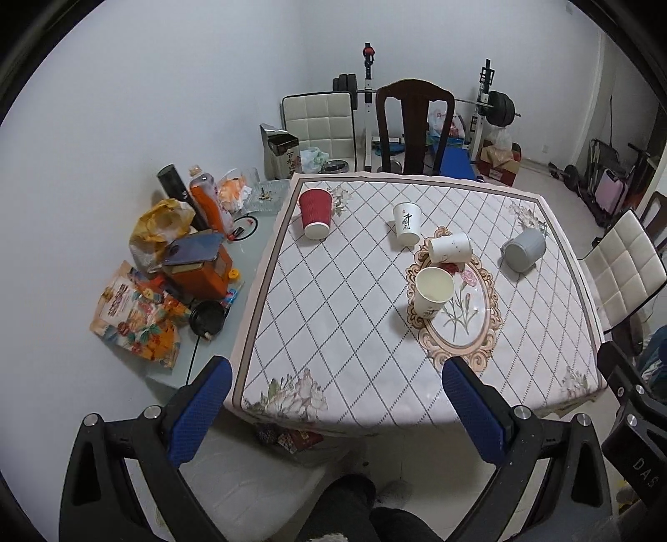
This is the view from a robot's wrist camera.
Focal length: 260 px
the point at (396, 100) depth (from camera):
187.7 centimeters.
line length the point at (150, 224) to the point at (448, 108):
138.3 centimeters.
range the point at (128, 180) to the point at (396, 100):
230.5 centimeters.
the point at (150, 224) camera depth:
45.9 centimeters.
